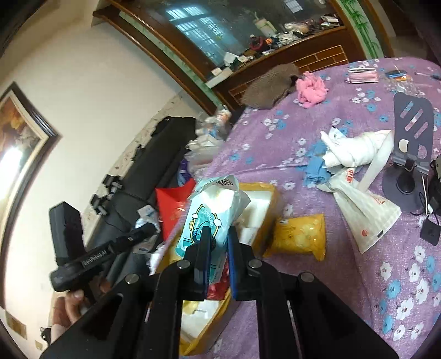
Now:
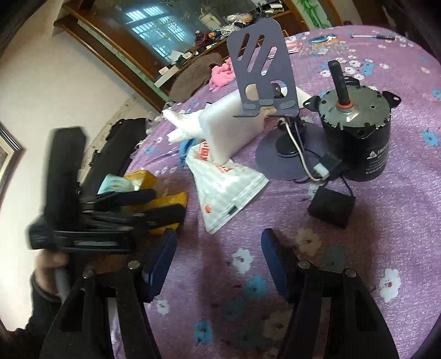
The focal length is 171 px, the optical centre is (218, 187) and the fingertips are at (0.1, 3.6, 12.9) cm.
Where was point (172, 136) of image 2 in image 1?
[327, 161]
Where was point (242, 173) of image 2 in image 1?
[389, 205]
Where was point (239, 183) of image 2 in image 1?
[388, 213]
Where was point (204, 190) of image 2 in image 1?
[363, 217]
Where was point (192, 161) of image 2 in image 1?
[349, 189]
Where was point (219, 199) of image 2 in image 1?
[375, 225]
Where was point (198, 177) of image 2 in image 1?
[358, 204]
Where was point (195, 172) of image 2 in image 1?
[354, 200]
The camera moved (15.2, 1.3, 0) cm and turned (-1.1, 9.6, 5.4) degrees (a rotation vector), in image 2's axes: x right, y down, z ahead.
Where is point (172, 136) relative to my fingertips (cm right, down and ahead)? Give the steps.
Match in image 1: (327, 161)
Lens distortion: too large to triangulate
Depth ≈ 18.9 cm
Right of the camera ≈ -5.4 cm
Down from the camera ≈ -5.9 cm
From the fingertips = (right, down, depth) - fingertips = (-5.4, -5.9, 18.9) - (0.1, 3.6, 12.9) = (-5.5, -9.5, 6.0) cm
Is that point where the fingertips would close? no
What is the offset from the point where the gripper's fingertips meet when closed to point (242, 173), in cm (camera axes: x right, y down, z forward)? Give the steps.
Match in image 1: (389, 205)
Lens distortion: too large to triangulate
Depth ≈ 14.7 cm
Right of the camera = (x - centre x) · depth / focal length = (242 - 218) · 14.7 / 171 = 2.1 cm
Down from the camera = (y - centre y) · depth / focal length = (173 - 187) · 14.7 / 171 = -1.2 cm
From the fingertips = (right, down, depth) - fingertips = (2.1, -1.2, 14.7) - (0.1, 3.6, 12.9) = (2.0, -4.8, 1.8) cm
Is that point where the fingertips would close? no
